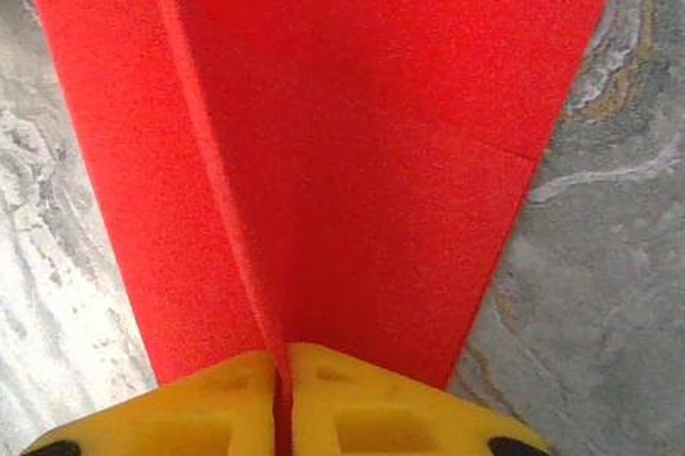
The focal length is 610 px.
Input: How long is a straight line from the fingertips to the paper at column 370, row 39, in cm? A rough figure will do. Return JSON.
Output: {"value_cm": 5}
